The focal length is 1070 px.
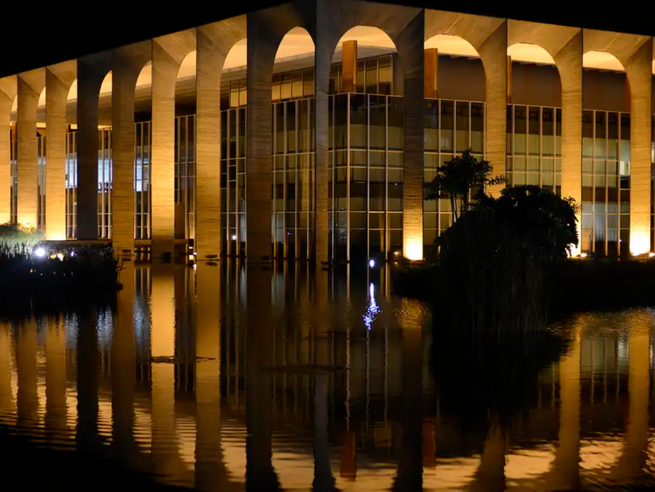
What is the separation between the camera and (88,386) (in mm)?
9578

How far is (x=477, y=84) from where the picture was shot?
149 ft

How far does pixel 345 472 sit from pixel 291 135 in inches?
1519

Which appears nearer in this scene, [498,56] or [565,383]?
[565,383]

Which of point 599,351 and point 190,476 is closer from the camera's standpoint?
point 190,476

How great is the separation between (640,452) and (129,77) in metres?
37.5

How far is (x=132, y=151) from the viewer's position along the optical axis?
42.3 meters

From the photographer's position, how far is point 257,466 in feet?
21.9

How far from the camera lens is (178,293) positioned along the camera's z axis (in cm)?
2230

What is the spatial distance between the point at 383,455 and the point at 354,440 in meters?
0.47

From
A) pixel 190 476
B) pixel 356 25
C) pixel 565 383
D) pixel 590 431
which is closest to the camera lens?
pixel 190 476

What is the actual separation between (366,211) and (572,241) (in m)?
20.9

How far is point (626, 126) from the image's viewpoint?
48.6 metres

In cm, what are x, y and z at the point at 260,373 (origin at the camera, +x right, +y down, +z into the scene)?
(-65, 123, 1044)

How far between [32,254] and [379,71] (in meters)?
22.0

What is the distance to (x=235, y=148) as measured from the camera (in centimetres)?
4770

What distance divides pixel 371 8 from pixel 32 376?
25.5 metres

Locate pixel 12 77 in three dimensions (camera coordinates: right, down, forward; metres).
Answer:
(-15.62, -8.35, 53.39)

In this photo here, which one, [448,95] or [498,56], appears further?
[448,95]

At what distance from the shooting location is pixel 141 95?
5711 centimetres

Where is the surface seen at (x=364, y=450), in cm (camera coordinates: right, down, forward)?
(24, 136, 715)

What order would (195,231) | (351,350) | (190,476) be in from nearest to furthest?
(190,476), (351,350), (195,231)

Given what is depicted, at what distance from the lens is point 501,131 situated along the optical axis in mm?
37874
